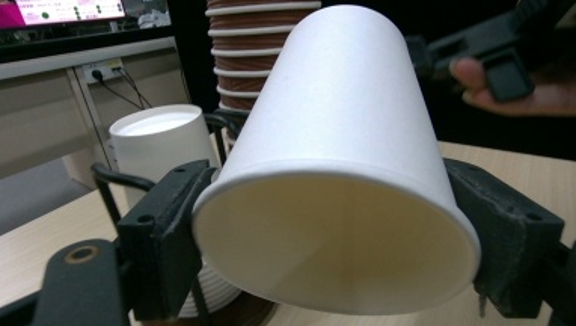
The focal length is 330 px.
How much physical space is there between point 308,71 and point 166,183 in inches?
1.71

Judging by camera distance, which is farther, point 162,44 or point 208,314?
point 162,44

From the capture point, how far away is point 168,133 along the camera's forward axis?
0.180 meters

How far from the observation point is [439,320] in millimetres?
219

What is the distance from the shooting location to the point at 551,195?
0.324 meters

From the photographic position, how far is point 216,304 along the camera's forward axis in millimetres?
227

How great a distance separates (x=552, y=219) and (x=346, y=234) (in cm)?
3.8

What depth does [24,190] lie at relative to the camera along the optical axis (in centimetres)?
190.6

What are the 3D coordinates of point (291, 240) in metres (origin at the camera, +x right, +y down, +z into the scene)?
(0.001, 0.017, 0.071)

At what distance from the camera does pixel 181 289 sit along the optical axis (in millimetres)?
75

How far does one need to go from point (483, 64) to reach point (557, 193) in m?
0.249

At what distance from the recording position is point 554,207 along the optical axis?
1.005 feet

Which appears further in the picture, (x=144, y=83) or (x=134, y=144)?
(x=144, y=83)

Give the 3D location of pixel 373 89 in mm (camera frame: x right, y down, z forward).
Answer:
(19, -16, 71)

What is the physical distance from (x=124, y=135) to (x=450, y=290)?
0.172 meters

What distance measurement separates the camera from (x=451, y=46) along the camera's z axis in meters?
0.175

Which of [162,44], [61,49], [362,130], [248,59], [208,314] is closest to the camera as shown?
[362,130]

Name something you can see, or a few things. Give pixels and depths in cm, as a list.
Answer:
- lit screen [61,0]: 156.9 cm
